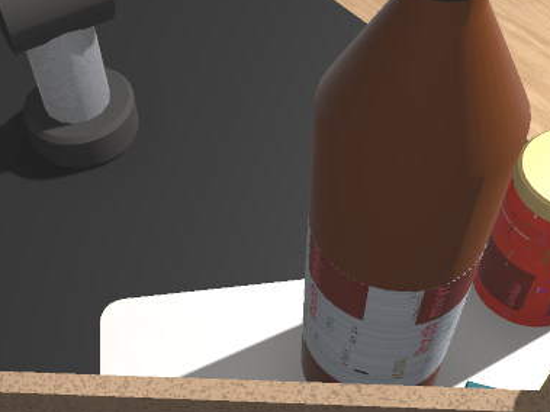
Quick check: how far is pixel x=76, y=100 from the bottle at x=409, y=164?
about 0.355 m
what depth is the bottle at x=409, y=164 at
about 0.305 m
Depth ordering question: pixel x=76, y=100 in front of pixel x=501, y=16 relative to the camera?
yes
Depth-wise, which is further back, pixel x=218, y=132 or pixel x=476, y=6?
pixel x=218, y=132
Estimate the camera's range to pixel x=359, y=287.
about 0.375 m
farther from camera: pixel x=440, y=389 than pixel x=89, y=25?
no
